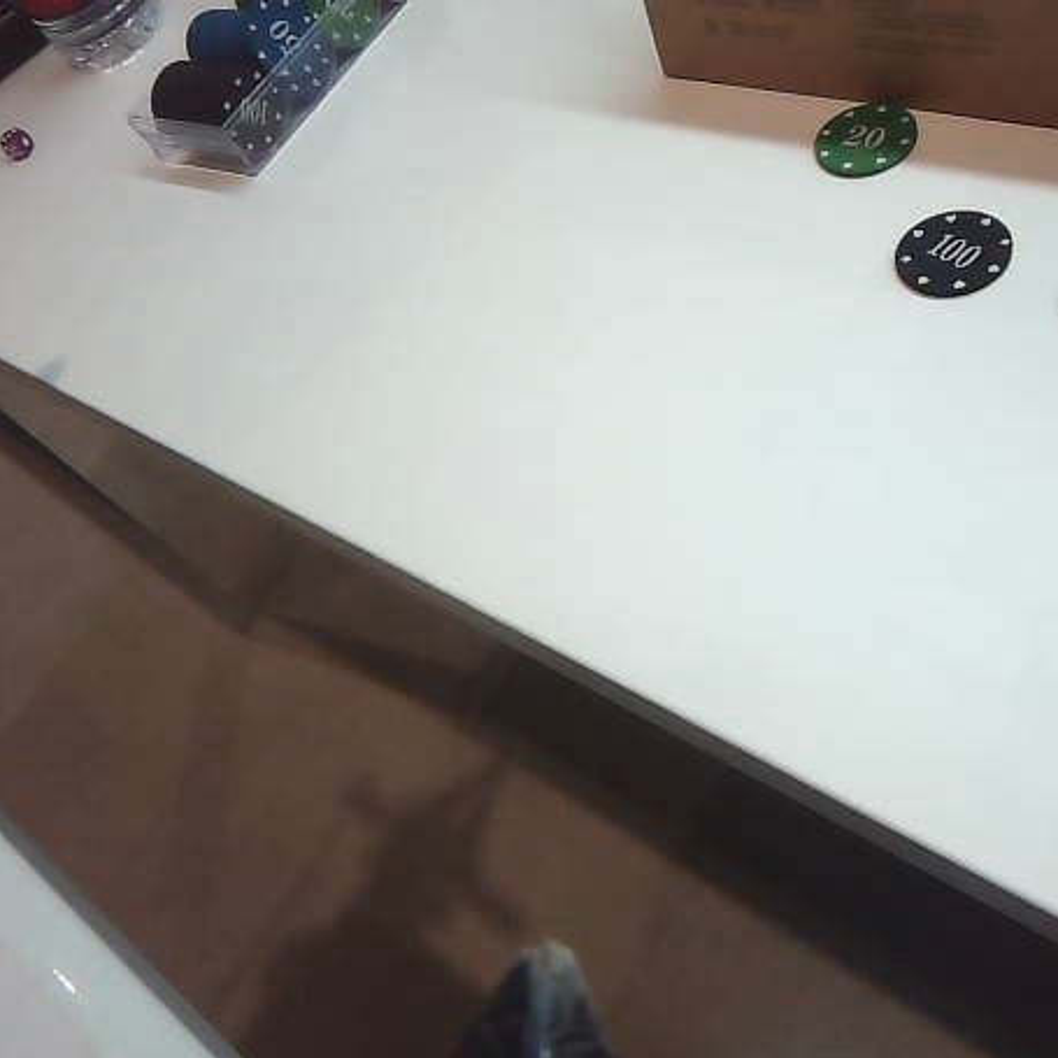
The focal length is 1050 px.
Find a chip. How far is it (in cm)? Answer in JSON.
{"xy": [863, 138], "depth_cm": 40.6}
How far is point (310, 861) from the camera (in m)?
1.07
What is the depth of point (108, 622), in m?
1.33
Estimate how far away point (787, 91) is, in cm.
43.4
